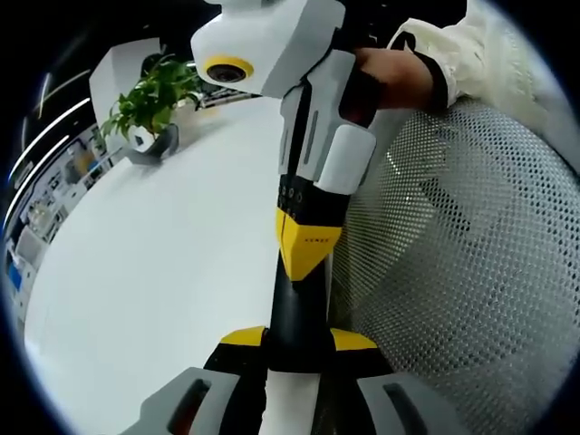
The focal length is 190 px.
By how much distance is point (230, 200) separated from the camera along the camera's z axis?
0.233 meters

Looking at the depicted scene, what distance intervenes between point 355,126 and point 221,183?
9.85 inches

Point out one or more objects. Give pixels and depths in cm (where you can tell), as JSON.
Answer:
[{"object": "slim black remote control", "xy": [298, 313], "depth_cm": 10.7}, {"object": "large white table", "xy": [163, 254], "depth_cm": 17.8}, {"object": "potted plant", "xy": [149, 100]}, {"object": "white mesh chair", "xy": [471, 254]}]

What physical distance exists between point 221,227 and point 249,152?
0.672ft

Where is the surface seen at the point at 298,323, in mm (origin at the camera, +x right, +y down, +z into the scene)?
(-1, 52, 102)

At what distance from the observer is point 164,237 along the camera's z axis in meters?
0.196

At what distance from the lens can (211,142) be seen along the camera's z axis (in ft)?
1.397

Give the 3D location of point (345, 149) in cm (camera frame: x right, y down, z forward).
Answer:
(1.7, -3.2, 6.6)

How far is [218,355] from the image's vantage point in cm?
6.9

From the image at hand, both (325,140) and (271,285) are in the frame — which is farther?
(271,285)

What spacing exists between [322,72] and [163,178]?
1.294 feet

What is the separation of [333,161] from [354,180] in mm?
13

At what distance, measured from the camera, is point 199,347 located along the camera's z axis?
0.113 m

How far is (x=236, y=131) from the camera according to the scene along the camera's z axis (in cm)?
46.5

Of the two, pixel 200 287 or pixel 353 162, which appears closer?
pixel 353 162

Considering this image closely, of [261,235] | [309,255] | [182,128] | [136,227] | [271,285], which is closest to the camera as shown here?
[309,255]

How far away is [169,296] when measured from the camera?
0.467ft

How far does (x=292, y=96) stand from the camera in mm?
95
